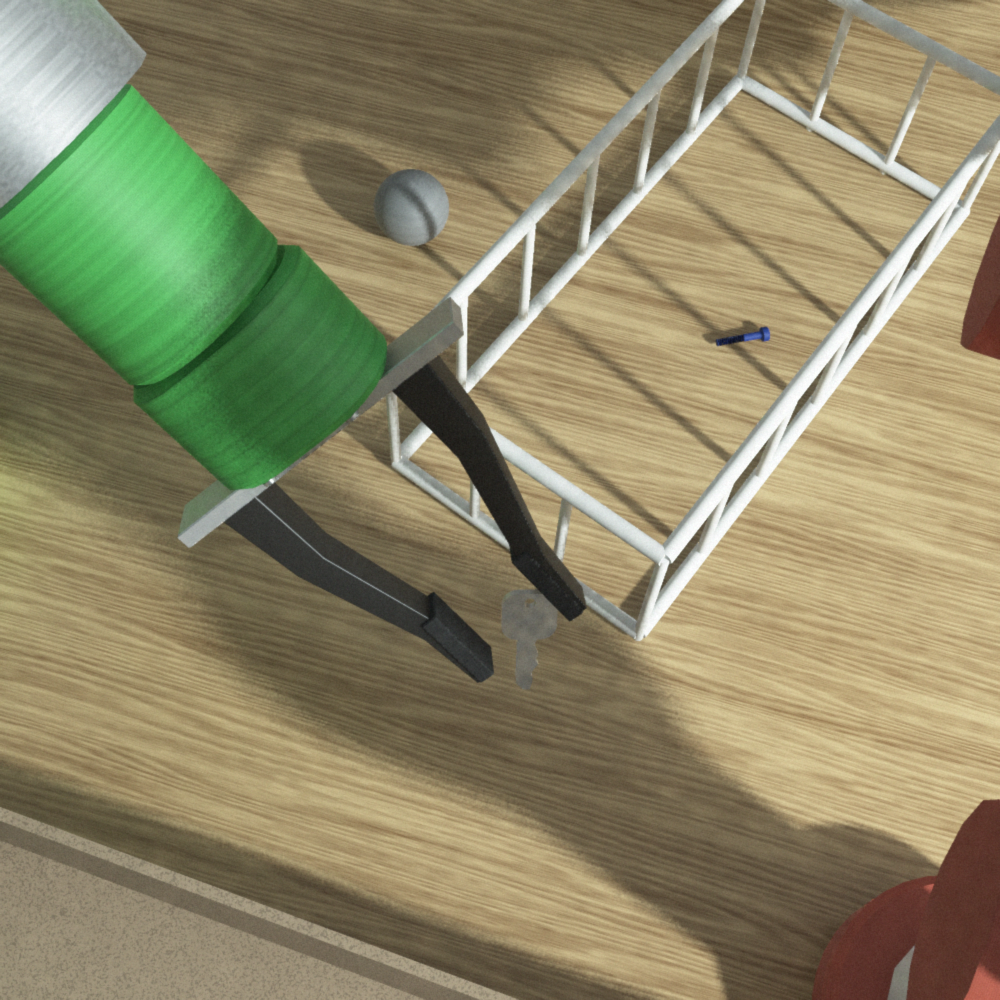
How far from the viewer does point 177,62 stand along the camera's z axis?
81.3 cm

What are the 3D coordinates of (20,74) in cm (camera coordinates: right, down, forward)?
(-12.2, -10.8, 36.1)

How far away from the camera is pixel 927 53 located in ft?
2.326

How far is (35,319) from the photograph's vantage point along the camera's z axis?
0.737 meters

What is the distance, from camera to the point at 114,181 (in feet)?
1.261

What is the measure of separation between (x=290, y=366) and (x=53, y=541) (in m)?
0.313

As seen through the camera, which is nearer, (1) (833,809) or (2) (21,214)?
(2) (21,214)

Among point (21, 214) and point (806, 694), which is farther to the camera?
point (806, 694)

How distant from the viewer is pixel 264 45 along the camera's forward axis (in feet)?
2.693

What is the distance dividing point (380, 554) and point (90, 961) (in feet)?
0.727

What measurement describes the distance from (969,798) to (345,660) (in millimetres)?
291

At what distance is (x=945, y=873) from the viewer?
0.494 metres

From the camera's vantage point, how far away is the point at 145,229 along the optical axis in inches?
15.35

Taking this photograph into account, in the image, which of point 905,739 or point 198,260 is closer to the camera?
point 198,260

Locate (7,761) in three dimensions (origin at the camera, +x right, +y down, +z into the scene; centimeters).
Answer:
(-22.1, 11.7, 63.7)

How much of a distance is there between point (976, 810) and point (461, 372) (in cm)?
32.9

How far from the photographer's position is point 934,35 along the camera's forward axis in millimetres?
839
